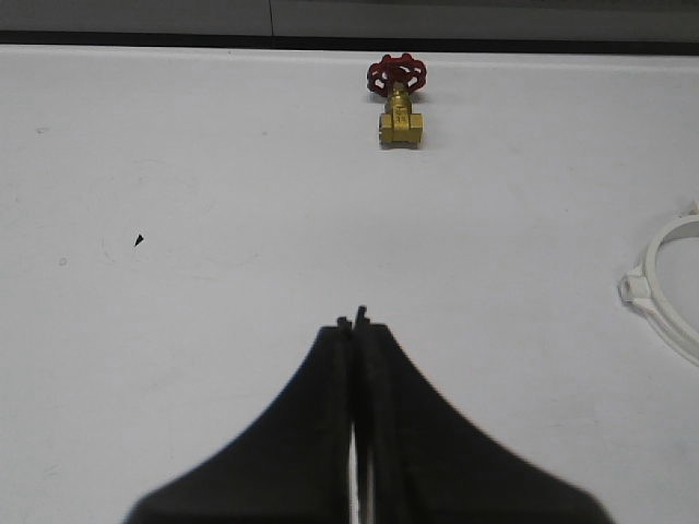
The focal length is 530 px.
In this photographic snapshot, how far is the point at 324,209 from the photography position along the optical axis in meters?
0.415

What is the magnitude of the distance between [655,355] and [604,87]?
0.273 meters

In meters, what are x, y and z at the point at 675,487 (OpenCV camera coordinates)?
(0.183, 0.141, 0.303)

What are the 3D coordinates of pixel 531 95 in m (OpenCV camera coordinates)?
(0.168, -0.132, 0.501)

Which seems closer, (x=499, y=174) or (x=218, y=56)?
(x=499, y=174)

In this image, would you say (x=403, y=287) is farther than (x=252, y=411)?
Yes

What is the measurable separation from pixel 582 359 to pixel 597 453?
0.191ft

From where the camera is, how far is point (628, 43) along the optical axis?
541mm

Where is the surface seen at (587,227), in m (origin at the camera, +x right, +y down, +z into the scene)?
(0.181, -0.008, 0.411)

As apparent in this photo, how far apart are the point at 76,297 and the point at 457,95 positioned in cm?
35.8

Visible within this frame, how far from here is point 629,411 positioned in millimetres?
329

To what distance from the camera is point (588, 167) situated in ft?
1.472

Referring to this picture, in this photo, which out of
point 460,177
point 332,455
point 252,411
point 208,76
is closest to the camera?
point 332,455

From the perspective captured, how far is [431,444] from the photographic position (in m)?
0.072

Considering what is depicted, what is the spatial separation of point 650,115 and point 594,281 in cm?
20.2

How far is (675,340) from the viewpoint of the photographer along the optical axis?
0.351m

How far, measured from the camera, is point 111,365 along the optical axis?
33.7 cm

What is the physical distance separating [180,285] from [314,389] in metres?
0.303

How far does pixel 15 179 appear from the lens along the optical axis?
1.387 feet

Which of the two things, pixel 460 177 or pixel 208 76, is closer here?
pixel 460 177

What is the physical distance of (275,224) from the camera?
405 mm

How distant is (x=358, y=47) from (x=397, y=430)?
0.511 meters

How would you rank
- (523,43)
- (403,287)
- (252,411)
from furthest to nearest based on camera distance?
(523,43) > (403,287) > (252,411)
